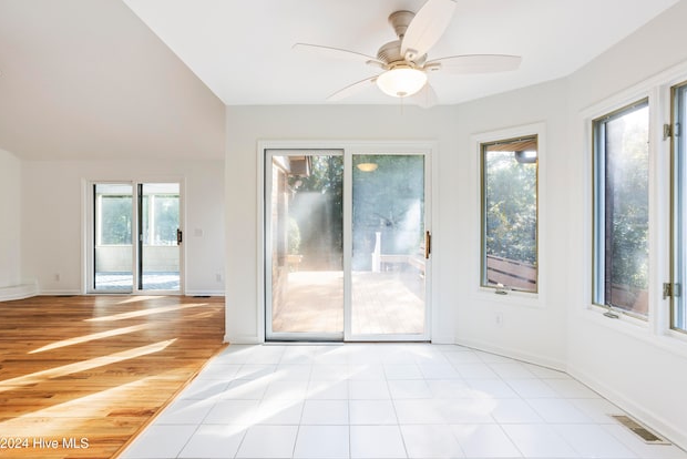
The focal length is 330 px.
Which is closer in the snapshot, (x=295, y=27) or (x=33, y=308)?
(x=295, y=27)

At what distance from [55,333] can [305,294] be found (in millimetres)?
2981

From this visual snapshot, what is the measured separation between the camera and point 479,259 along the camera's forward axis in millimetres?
3385

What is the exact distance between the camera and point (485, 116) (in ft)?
10.9

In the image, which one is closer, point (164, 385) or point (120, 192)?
point (164, 385)

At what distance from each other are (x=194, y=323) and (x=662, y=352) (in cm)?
450

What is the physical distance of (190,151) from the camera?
221 inches

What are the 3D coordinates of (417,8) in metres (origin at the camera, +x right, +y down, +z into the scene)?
(0.43, -1.29, 1.94)

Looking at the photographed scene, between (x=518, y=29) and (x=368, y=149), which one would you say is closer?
(x=518, y=29)

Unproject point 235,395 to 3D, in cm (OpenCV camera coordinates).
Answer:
(-80, 123, 249)

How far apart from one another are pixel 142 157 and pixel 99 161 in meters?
0.86

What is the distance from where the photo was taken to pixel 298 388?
259 centimetres

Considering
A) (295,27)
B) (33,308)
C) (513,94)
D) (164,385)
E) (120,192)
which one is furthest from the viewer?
(120,192)

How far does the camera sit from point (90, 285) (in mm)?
6021

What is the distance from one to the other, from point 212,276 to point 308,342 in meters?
3.05

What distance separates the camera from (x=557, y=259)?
294 cm

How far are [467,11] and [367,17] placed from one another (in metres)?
0.59

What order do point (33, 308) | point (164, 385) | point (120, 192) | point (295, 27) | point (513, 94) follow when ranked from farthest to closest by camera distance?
point (120, 192) > point (33, 308) > point (513, 94) > point (164, 385) > point (295, 27)

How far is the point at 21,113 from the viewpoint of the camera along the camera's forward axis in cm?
465

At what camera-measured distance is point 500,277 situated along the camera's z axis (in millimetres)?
3307

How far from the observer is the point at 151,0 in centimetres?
185

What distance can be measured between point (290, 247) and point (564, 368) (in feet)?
9.18

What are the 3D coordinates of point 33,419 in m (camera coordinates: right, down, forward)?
(-2.03, 1.24, 2.19)
